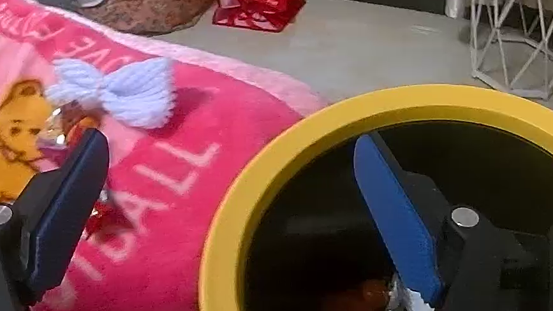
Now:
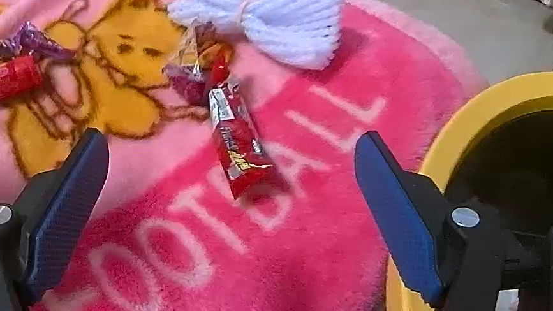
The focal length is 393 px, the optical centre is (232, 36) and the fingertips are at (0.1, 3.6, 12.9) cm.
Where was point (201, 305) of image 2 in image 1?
out of view
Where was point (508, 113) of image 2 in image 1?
[331, 138]
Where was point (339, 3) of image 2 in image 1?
[167, 69]
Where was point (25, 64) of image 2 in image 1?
out of view
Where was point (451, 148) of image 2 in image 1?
[257, 181]
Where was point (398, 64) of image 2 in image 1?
[234, 112]
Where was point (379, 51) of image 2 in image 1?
[217, 103]
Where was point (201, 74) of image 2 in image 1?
[64, 143]
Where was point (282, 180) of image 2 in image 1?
[127, 220]
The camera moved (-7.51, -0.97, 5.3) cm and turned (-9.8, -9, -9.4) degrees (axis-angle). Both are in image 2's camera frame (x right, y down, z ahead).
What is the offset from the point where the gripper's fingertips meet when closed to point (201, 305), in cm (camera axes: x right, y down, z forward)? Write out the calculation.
Match in image 1: out of view, so can't triangulate
Estimated depth: about 15.6 cm
Right of the camera: about -1.5 cm
Down from the camera: about 13.0 cm
From the fingertips = (right, down, depth) - fingertips = (-1.5, 13.0, 15.6) - (0.1, 3.6, 12.9) = (-1.6, 9.4, 2.7) cm
Would closing now pinch that exact spot? no
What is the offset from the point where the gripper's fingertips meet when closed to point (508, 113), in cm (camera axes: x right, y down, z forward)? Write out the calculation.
Match in image 1: (331, 138)
Lens distortion: too large to triangulate
Estimated depth: about 19.9 cm
Right of the camera: about 17.5 cm
Down from the camera: about 4.9 cm
From the fingertips = (right, down, depth) - fingertips = (17.5, 4.9, 19.9) - (0.1, 3.6, 12.9) = (17.4, 1.3, 7.0) cm
Would closing now pinch that exact spot? no
